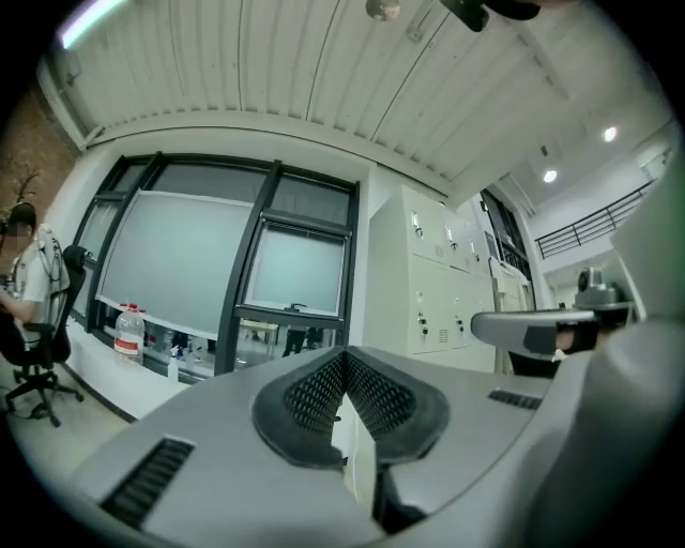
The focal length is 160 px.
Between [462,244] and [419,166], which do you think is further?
[419,166]

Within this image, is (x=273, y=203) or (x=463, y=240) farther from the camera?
(x=273, y=203)

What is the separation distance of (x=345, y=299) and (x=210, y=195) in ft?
5.587

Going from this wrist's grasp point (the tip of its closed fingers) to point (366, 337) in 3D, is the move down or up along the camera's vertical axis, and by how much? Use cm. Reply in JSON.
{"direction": "down", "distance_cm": 33.6}

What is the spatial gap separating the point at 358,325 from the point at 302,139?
1.775 m

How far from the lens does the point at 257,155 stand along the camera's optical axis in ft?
4.559

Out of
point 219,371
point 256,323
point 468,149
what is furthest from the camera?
point 468,149

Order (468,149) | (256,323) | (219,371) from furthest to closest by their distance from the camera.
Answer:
(468,149) → (256,323) → (219,371)

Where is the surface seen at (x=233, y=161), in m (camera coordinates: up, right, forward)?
(1.223, -1.201, 1.374)

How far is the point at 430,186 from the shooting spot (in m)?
1.736

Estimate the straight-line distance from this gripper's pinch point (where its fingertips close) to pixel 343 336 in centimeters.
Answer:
119.9

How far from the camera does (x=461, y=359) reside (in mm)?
675

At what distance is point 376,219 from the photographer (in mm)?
1093

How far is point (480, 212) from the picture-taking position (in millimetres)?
2118

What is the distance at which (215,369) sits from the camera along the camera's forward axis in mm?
843

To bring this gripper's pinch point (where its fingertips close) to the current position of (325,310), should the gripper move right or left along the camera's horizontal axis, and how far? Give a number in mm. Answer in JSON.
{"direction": "left", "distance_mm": 149}

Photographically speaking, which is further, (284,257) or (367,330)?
(284,257)

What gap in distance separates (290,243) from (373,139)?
1.436 meters

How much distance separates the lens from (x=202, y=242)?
3.652 feet

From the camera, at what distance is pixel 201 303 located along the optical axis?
1.004 m

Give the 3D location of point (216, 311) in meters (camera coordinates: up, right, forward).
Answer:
(-0.307, -0.959, 1.029)

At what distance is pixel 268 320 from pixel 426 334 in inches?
40.46

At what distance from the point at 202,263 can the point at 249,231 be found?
483 millimetres

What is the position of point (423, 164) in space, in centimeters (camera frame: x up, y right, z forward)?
(132.9, 99.2, 165.7)

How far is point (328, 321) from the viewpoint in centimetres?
122.4

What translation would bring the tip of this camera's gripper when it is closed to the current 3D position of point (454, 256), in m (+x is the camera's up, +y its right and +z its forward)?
(0.143, 0.641, 0.721)

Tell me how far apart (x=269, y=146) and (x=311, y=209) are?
80.3 centimetres
